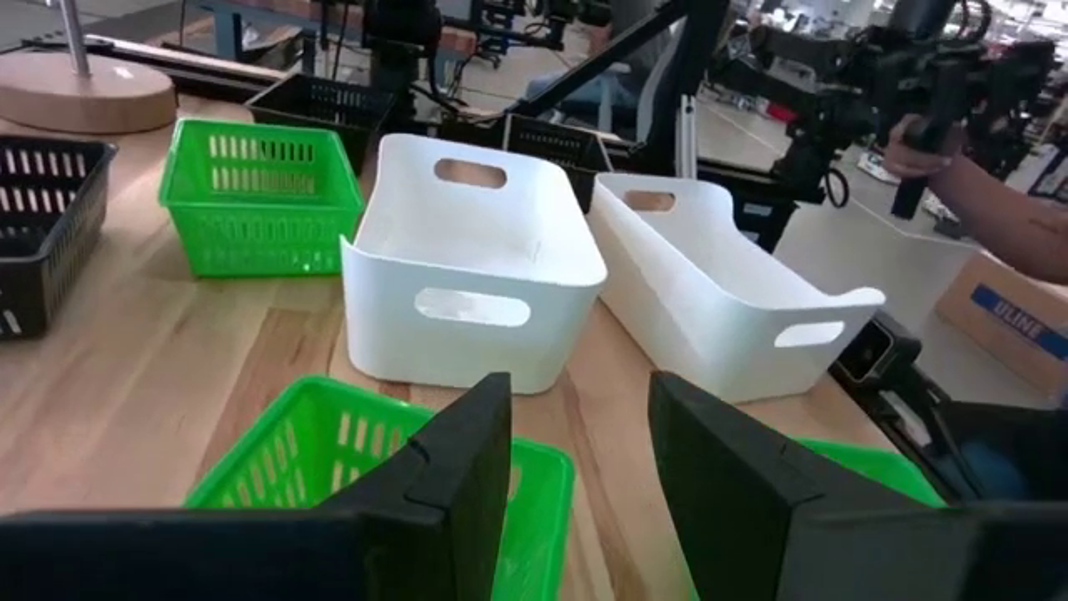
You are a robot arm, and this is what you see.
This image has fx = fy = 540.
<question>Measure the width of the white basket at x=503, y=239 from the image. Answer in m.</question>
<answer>Around 0.123 meters.</answer>
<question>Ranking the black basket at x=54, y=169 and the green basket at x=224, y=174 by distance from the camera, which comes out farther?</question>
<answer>The green basket.</answer>
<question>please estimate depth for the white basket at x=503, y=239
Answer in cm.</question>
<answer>Around 43.6 centimeters.</answer>
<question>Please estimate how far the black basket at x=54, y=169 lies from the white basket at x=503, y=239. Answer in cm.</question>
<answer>Around 29.5 centimeters.</answer>
